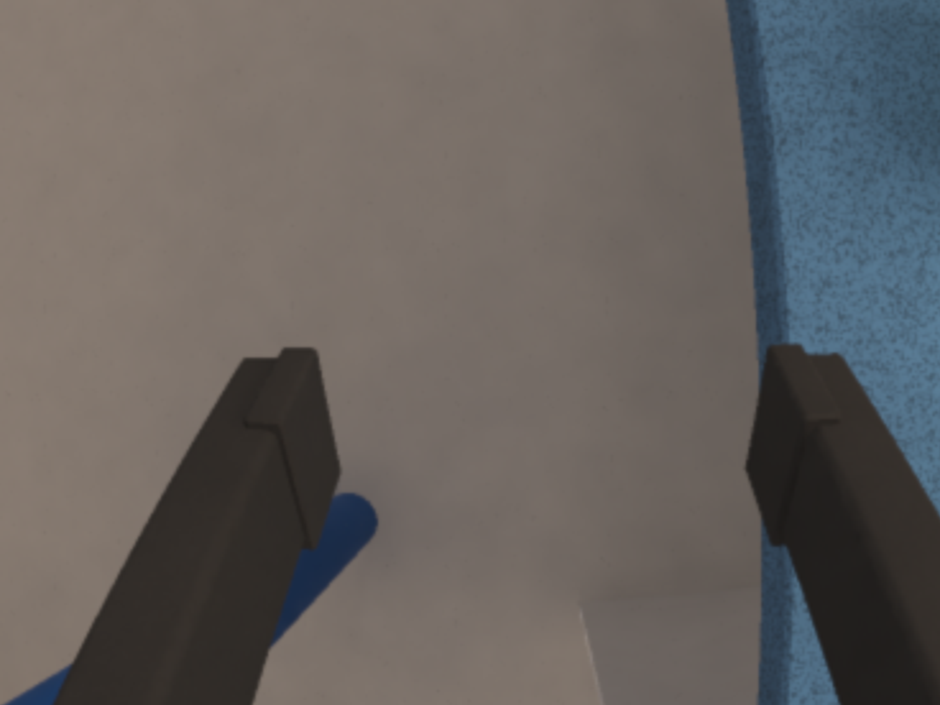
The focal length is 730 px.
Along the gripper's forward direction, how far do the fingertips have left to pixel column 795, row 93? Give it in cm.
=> about 15.3 cm
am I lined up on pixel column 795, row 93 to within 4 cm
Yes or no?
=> no
